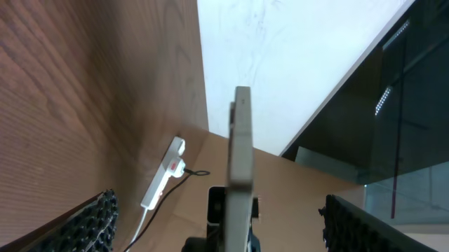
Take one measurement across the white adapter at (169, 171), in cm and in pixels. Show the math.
Physical size ≈ 20.1 cm
Opposite edges: (151, 209), (185, 141)
Size in the image = √((185 - 151)² + (209 - 141)²) = 76 px
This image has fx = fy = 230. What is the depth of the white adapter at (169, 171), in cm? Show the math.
Distance = focal length · physical size / size in the image = 230 · 20.1 / 76 = 60.8 cm
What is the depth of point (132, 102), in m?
0.381
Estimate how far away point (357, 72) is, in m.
0.509
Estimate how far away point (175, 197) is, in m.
0.905
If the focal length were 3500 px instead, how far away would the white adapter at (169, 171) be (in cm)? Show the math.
Distance = focal length · physical size / size in the image = 3500 · 20.1 / 76 = 925.7 cm
